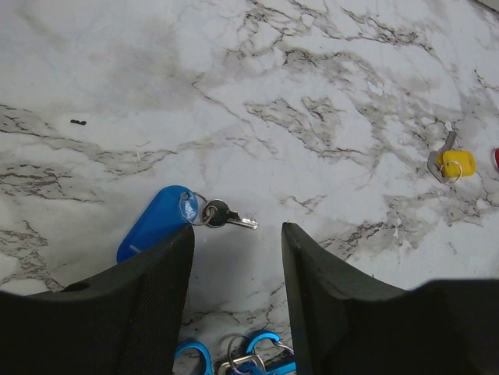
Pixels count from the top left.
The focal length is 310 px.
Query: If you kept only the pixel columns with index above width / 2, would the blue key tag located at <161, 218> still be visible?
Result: No
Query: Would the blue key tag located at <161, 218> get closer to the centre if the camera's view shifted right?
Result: No
